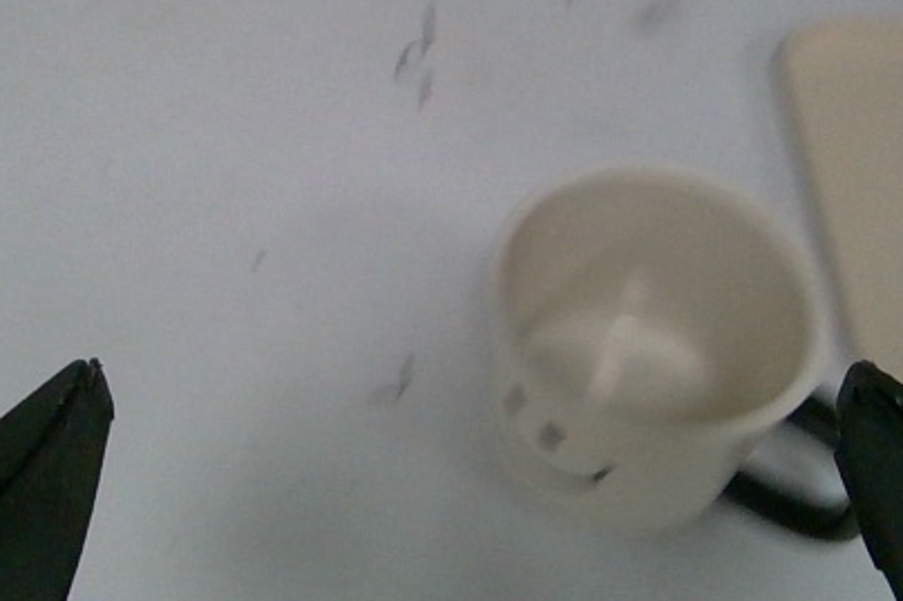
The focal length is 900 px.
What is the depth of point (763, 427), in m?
0.230
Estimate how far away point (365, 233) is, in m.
0.379
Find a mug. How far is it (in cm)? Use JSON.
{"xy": [658, 345], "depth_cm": 33.8}
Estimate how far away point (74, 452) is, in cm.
9.1
